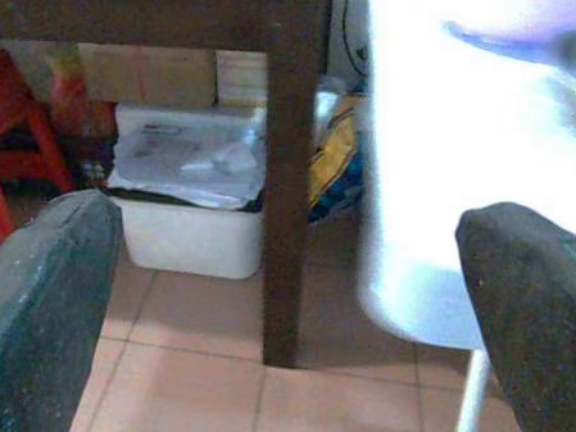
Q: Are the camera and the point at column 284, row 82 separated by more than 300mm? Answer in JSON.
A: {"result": true}
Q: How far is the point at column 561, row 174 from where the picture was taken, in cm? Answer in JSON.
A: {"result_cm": 24.8}
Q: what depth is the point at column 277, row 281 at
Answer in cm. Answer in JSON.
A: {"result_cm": 85.9}
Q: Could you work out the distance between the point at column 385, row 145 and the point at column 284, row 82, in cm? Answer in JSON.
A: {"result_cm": 37.2}
